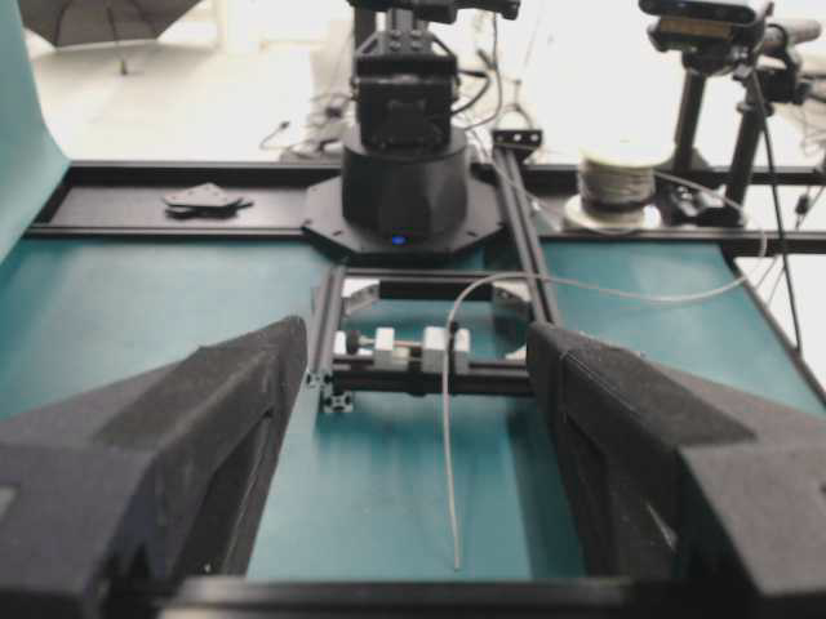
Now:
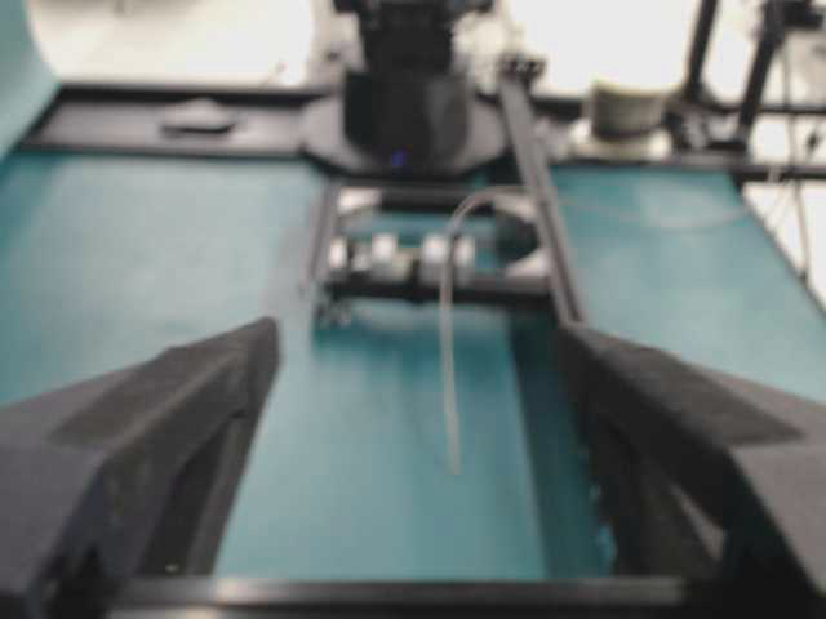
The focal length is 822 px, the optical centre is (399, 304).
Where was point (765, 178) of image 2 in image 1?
[756, 253]
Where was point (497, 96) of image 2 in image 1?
[493, 170]
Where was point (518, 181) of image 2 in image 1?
[515, 259]
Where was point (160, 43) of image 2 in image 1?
[164, 100]
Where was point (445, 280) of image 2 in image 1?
[446, 365]
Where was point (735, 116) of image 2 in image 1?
[725, 186]
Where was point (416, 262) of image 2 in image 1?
[417, 348]
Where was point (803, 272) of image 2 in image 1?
[795, 345]
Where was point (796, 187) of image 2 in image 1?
[786, 261]
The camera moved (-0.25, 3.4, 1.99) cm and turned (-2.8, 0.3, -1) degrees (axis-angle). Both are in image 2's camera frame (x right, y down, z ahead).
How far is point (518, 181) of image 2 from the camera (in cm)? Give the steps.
In image 1: (515, 259)
Lens distortion: small
Corrected for the turn = (515, 259) rotated by (2.8, -0.3, 1) degrees = (512, 221)
Disparity in y = 221 - 181 = 40 px
Pixels from centre = 221 - 304 = -83 px
Depth = (focal length * move down - pixels from centre * move ahead) / disparity = (822 * 3.4 - (-83) * 1.99) / 40 = (2794.8 - (-165.17)) / 40 = 2959.97 / 40 = 74.0 cm
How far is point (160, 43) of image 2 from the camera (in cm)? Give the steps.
In image 1: (164, 100)
Lens distortion: small
Corrected for the turn = (164, 100) rotated by (2.8, -0.3, 1) degrees = (160, 52)
Disparity in y = 52 - 43 = 9 px, too small to triangulate
Depth: about 306.2 cm
